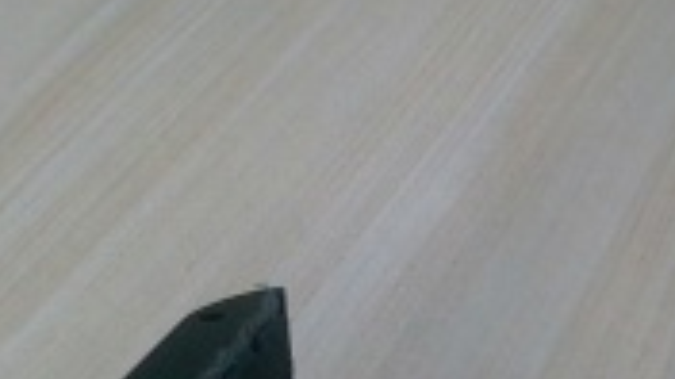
**Question:** What depth does the camera see point (657, 243) at in inches?
**Answer:** 5.8 in

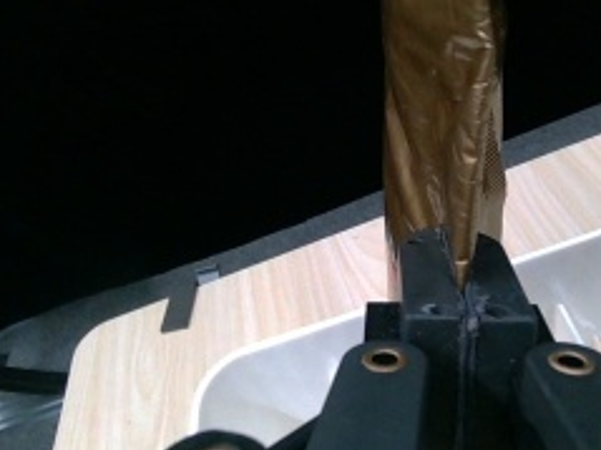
**Question:** What depth does the camera see point (373, 240) at in inches?
**Answer:** 16.3 in

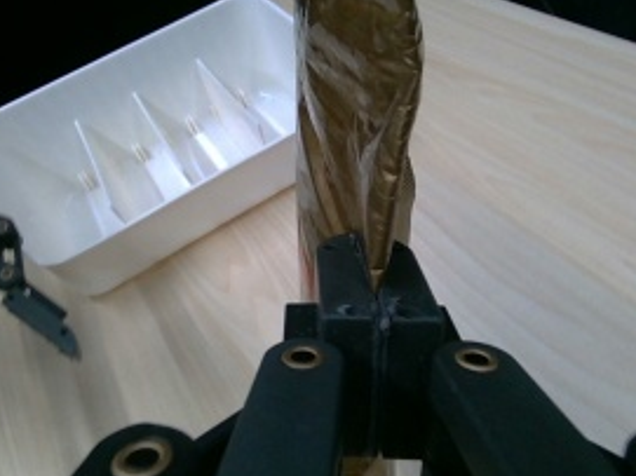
**Question:** What depth does the camera see point (31, 301) at in inches?
**Answer:** 8.7 in

